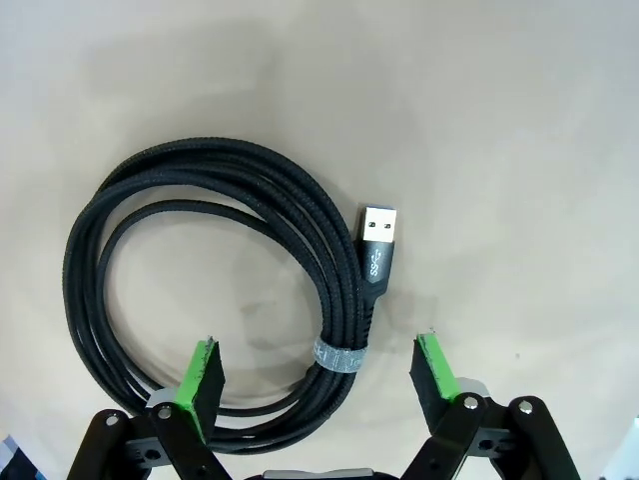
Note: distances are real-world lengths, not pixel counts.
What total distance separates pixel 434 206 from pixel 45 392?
0.930 feet

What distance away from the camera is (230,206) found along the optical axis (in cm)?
13.5

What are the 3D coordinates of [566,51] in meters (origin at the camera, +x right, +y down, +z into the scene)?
(0.099, -0.077, 0.104)

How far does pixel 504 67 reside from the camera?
0.111 m

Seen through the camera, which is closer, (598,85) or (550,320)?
(598,85)

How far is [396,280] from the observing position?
14.4cm

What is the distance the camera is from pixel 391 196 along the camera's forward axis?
0.434 ft

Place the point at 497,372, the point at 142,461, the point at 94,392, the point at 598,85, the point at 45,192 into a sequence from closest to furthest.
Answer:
the point at 142,461, the point at 598,85, the point at 45,192, the point at 497,372, the point at 94,392

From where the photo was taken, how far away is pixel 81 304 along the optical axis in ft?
0.486

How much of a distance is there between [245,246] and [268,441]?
94mm

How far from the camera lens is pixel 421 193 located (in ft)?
0.429

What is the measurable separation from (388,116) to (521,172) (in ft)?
0.188

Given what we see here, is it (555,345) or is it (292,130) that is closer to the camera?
(292,130)

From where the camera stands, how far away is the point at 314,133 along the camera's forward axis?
125 mm

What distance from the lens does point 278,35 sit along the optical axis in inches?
4.43

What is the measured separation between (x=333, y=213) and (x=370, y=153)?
0.026m

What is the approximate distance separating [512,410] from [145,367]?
17.4 centimetres

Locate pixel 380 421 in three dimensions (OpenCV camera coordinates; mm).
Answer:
(33, 94, 176)

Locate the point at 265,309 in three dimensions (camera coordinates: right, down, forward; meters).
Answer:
(-0.023, 0.027, 0.153)

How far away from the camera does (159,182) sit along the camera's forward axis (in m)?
0.119

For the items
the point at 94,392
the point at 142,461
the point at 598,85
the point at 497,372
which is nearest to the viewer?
the point at 142,461

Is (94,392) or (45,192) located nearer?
(45,192)

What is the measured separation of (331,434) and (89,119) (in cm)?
19.8
